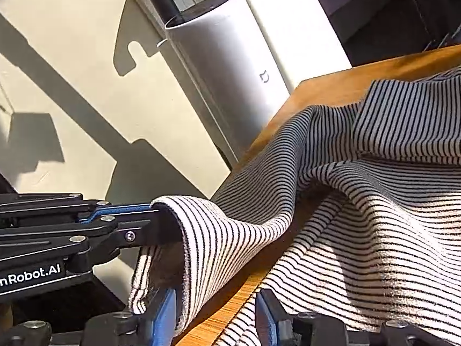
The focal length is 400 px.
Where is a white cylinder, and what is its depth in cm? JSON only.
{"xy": [224, 52], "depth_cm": 42.9}
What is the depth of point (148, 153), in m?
0.667
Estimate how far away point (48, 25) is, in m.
0.539
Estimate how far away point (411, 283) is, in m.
0.164
